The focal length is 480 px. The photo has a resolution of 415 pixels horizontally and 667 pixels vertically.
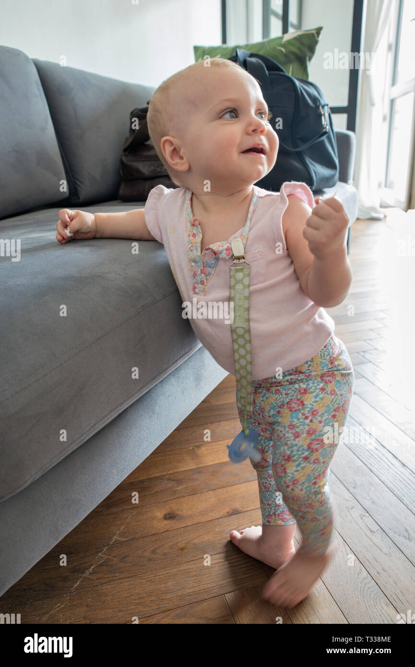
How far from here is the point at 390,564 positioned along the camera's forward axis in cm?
80

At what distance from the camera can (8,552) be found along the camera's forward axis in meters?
0.60

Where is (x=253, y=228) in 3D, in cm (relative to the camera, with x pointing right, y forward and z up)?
(7, 71, 15)

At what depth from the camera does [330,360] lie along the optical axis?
0.73 metres

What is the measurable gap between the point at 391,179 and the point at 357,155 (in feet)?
2.36

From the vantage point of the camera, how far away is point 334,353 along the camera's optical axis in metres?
0.74

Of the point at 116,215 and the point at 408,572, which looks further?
the point at 116,215

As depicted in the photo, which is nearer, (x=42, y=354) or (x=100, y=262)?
(x=42, y=354)

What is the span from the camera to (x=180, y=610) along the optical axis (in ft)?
2.46

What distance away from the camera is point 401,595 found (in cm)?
74

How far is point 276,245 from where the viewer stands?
699mm

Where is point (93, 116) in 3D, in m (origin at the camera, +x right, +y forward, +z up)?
(-0.37, 1.56, 0.70)

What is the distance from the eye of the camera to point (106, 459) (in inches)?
30.2

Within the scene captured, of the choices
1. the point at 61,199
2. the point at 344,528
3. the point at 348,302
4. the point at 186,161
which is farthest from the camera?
the point at 348,302

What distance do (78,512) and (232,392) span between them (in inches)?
28.3

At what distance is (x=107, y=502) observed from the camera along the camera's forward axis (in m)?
0.99

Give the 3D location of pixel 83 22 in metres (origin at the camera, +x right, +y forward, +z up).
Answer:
(-0.49, 1.90, 1.22)

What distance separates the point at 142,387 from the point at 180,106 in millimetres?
430

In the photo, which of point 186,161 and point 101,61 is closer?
point 186,161

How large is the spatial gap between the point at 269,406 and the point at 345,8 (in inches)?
107

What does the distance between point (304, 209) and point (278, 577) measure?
556mm

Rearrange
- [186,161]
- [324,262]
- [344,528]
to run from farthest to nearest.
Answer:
[344,528], [186,161], [324,262]

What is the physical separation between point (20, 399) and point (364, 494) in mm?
709
